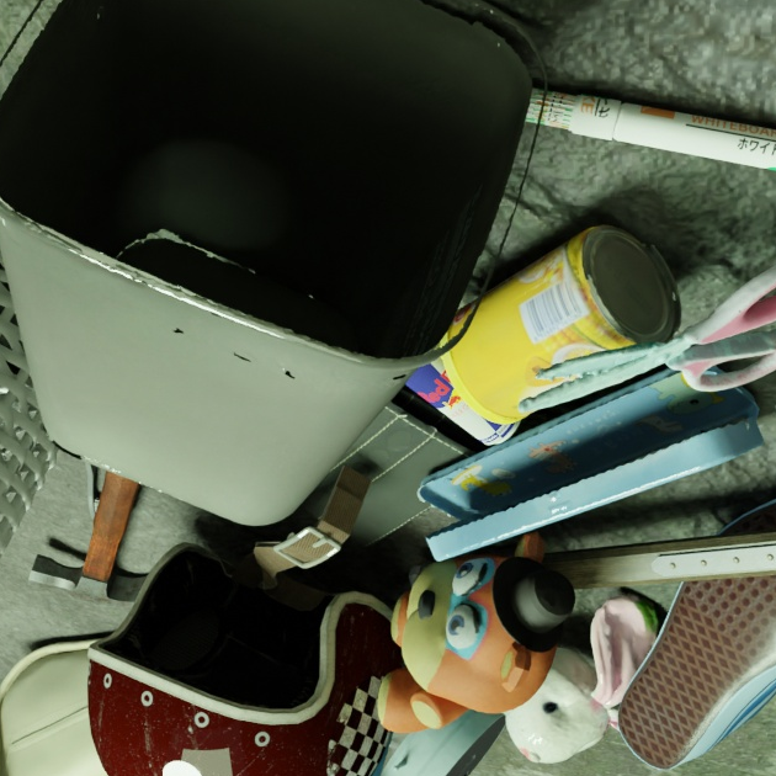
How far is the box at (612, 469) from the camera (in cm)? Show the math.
Endpoints: (431, 504), (750, 393)
Actual size ≈ 19.4 cm
Size in pixels = sqrt((750 - 431)^2 + (504 - 393)^2) = 338 px
Focal length ≈ 1130 px
Depth = focal length * actual size / size in pixels = 1130 * 19.4 / 338 = 64.9 cm
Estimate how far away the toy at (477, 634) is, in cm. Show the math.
Endpoints: (390, 617), (571, 615)
Actual size ≈ 11.3 cm
Size in pixels = sqrt((571 - 390)^2 + (617 - 615)^2) = 181 px
Depth = focal length * actual size / size in pixels = 1130 * 11.3 / 181 = 70.5 cm
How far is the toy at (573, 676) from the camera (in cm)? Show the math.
Endpoints: (656, 603), (529, 761)
Actual size ≈ 14.8 cm
Size in pixels = sqrt((656 - 529)^2 + (761 - 603)^2) = 203 px
Depth = focal length * actual size / size in pixels = 1130 * 14.8 / 203 = 82.4 cm
